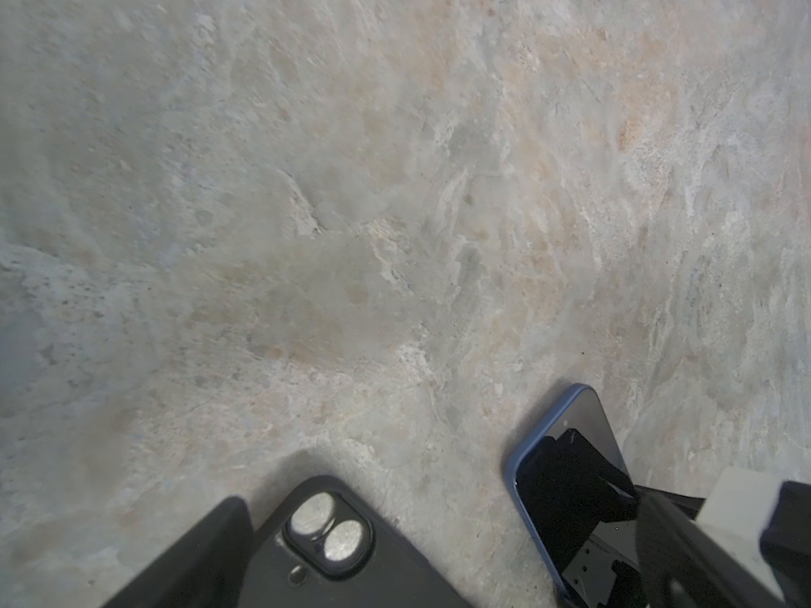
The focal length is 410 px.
Left or right of the gripper: the black phone case at column 395, row 598? Answer in JSON. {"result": "left"}
Up or down, in the image from the gripper's camera, to point the fingers at the black phone case at column 395, row 598? Answer in JSON. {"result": "down"}
